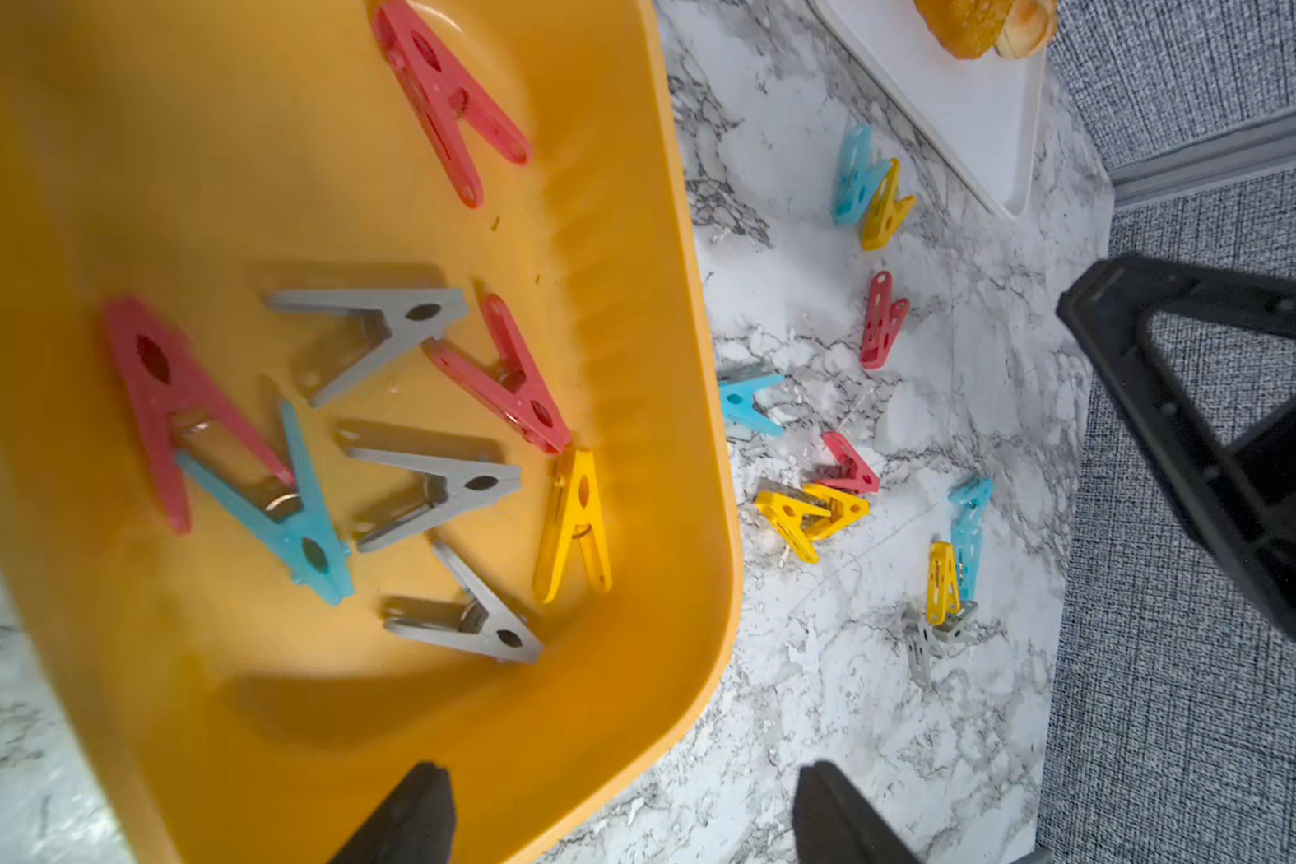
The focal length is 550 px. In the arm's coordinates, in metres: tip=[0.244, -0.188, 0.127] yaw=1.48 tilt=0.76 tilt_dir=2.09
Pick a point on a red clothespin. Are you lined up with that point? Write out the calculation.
Red clothespin: pixel (446, 97)
Going straight down, the gripper lands at: (414, 625)
Offset right in the picture ~ 0.012 m
Offset up in the picture ~ 0.155 m
Picture right, in the arm's axes = (cos(yaw), sin(yaw)) = (cos(1.48), sin(1.48)) = (0.091, 0.996)
Picture up, in the arm's axes = (-sin(yaw), cos(yaw)) = (-0.996, 0.091)
Move = offset right * picture right + offset up * picture up = 0.012 * (0.091, 0.996) + 0.155 * (-0.996, 0.091) = (-0.153, 0.026) m
New position = tip + move = (0.244, -0.188) + (-0.153, 0.026) = (0.091, -0.162) m
Length of the move = sqrt((-0.153)**2 + 0.026**2) = 0.155 m
Lined up (within 0.02 m)? 0.155 >= 0.02, so no
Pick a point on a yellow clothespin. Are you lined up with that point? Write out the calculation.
Yellow clothespin: pixel (578, 504)
Going straight down, the gripper lands at: (414, 625)
Offset right in the picture ~ 0.059 m
Offset up in the picture ~ 0.033 m
Picture right, in the arm's axes = (cos(yaw), sin(yaw)) = (cos(1.48), sin(1.48)) = (0.091, 0.996)
Picture up, in the arm's axes = (-sin(yaw), cos(yaw)) = (-0.996, 0.091)
Move = offset right * picture right + offset up * picture up = 0.059 * (0.091, 0.996) + 0.033 * (-0.996, 0.091) = (-0.027, 0.062) m
New position = tip + move = (0.244, -0.188) + (-0.027, 0.062) = (0.217, -0.126) m
Length of the move = sqrt((-0.027)**2 + 0.062**2) = 0.068 m
Lined up (within 0.02 m)? 0.068 >= 0.02, so no
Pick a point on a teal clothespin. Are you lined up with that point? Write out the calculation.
Teal clothespin: pixel (304, 539)
Going straight down, the gripper lands at: (414, 625)
Offset right in the picture ~ -0.031 m
Offset up in the picture ~ 0.029 m
Picture right, in the arm's axes = (cos(yaw), sin(yaw)) = (cos(1.48), sin(1.48)) = (0.091, 0.996)
Picture up, in the arm's axes = (-sin(yaw), cos(yaw)) = (-0.996, 0.091)
Move = offset right * picture right + offset up * picture up = -0.031 * (0.091, 0.996) + 0.029 * (-0.996, 0.091) = (-0.032, -0.028) m
New position = tip + move = (0.244, -0.188) + (-0.032, -0.028) = (0.212, -0.216) m
Length of the move = sqrt((-0.032)**2 + (-0.028)**2) = 0.043 m
Lined up (within 0.02 m)? 0.043 >= 0.02, so no
